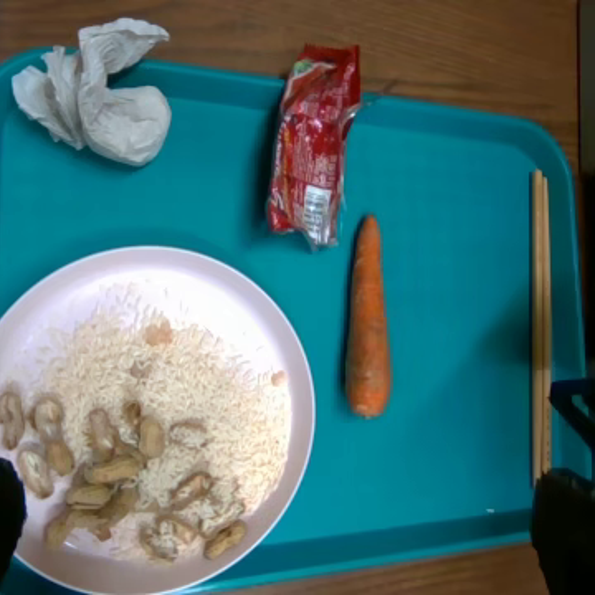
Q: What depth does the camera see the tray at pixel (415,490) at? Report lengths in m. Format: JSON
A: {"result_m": 0.361}
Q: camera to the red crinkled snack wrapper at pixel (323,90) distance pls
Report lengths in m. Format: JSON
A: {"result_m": 0.336}
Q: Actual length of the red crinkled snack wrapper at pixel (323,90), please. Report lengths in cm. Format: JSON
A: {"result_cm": 11.7}
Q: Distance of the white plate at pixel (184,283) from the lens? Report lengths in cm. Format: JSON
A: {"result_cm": 31.0}
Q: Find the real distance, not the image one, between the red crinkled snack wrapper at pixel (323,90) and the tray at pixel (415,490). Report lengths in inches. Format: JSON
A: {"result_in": 10.6}
